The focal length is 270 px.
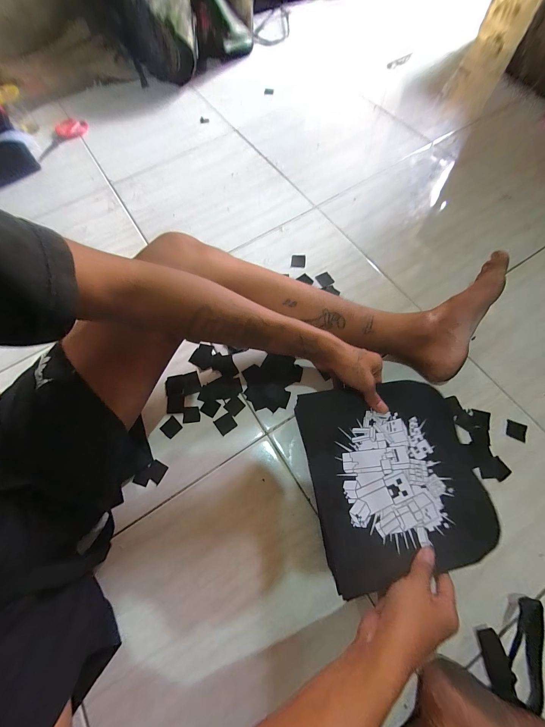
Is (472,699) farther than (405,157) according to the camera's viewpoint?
No

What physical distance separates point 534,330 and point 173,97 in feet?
4.15

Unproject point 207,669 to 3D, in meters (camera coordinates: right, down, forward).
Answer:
(-0.089, 0.420, 0.373)

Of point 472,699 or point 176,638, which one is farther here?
point 176,638

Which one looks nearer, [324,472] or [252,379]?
[324,472]

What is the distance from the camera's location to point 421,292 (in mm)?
590

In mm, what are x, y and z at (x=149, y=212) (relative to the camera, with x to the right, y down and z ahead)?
(-318, -392, 703)

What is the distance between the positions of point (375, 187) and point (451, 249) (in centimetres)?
25.9

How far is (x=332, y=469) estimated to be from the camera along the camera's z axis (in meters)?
0.39

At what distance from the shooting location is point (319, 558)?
1.342 ft

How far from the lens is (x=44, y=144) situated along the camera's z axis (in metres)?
0.82

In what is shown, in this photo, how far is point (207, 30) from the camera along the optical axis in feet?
2.65

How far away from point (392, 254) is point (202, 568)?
29.07 inches

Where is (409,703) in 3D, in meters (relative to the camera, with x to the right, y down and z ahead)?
(0.177, 0.440, 0.352)

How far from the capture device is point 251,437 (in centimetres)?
48.4

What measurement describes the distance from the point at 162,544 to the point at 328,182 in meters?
0.95

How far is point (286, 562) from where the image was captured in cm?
41.2

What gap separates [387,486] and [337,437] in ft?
0.31

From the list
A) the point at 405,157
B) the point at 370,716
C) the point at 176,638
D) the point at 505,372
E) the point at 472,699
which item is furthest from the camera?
the point at 405,157

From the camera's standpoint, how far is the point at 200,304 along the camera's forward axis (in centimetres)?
31.3

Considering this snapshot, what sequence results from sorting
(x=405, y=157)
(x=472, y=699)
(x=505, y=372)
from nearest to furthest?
1. (x=472, y=699)
2. (x=505, y=372)
3. (x=405, y=157)

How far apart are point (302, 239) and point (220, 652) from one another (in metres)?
0.76

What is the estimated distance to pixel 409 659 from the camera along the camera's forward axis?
0.829ft
